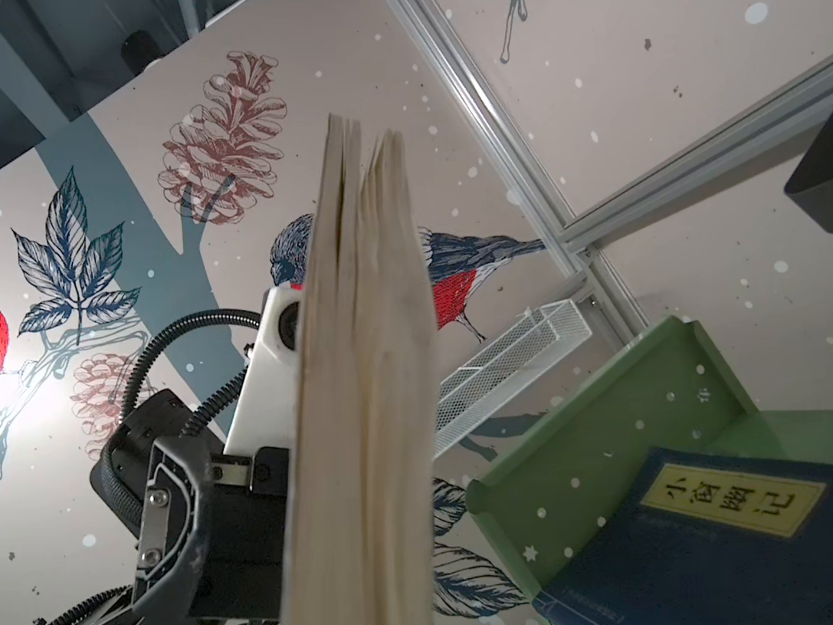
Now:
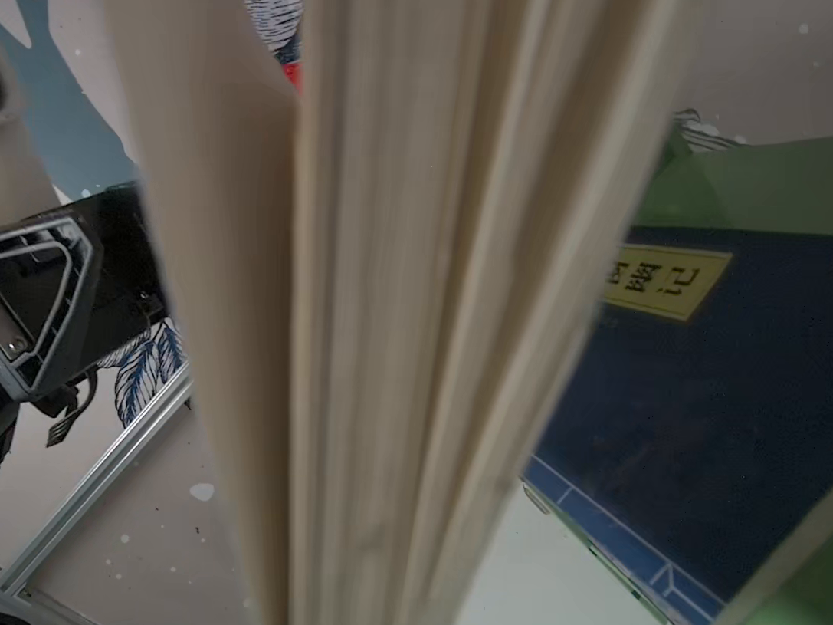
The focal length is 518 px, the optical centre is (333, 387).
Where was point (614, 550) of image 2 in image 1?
out of view
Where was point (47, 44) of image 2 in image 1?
[195, 254]
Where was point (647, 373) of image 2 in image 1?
[758, 580]
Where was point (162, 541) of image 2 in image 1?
out of view
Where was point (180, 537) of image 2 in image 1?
out of view
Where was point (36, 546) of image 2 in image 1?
out of view
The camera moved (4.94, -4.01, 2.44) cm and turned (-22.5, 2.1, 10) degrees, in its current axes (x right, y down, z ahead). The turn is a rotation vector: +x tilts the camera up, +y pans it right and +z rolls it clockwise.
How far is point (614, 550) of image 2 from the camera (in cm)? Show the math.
Match in image 1: out of view, so can't triangulate
Depth ≈ 18.1 cm
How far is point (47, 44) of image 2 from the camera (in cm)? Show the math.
Match in image 1: (195, 254)
Lens distortion: small, but non-square pixels can throw off triangulation
Depth ≈ 57.3 cm
